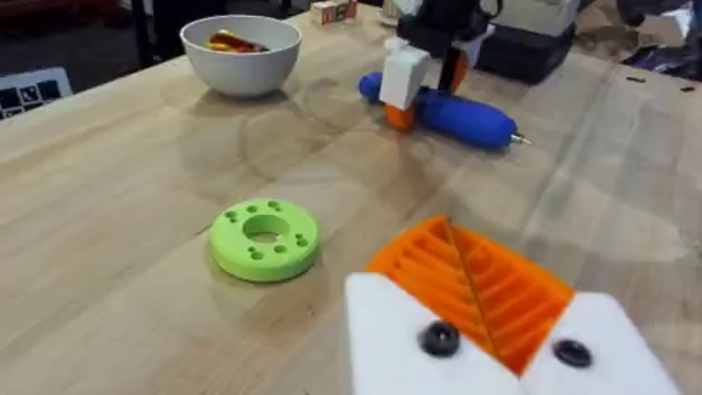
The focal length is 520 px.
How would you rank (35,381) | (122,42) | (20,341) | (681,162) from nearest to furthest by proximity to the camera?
(35,381) < (20,341) < (681,162) < (122,42)

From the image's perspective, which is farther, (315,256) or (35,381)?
(315,256)

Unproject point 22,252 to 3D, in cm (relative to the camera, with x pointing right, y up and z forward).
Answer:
(-26.3, -4.4, 40.1)

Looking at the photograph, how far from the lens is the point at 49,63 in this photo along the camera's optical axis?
296.0 cm

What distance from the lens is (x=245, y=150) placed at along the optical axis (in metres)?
0.561

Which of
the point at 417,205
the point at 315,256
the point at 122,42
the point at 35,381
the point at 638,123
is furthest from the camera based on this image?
the point at 122,42

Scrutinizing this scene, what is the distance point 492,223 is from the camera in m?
0.491

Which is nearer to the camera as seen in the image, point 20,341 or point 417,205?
point 20,341

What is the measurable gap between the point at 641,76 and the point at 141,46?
2.545 m

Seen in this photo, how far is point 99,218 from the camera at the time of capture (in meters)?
0.445

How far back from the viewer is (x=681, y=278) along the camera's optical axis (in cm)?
45.3

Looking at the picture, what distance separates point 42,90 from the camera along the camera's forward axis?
1.406 m

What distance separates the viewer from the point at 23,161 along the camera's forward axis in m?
0.509

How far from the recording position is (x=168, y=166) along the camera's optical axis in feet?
1.710

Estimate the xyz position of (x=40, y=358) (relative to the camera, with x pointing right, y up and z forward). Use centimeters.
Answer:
(-20.1, -10.4, 32.3)

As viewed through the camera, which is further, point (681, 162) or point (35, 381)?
point (681, 162)

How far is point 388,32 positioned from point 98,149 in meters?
0.584

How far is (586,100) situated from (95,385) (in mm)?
701

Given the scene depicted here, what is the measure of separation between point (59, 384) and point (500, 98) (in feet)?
2.064

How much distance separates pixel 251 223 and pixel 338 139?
0.203 m

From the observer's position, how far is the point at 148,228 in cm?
44.0

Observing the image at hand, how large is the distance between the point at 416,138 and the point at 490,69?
0.264 m

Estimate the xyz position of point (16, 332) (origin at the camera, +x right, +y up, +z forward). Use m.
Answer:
(-0.227, -0.092, 0.338)
